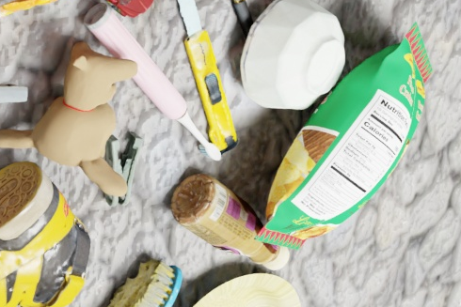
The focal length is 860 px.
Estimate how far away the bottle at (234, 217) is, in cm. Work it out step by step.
Opposite edges: (175, 187), (288, 261)
Physical span ≈ 14.5 cm
Span in the image = sqrt((288 - 175)^2 + (261 - 187)^2) = 135 px
Distance from the camera = focal length * physical span / span in the image = 860 * 14.5 / 135 = 92.4 cm
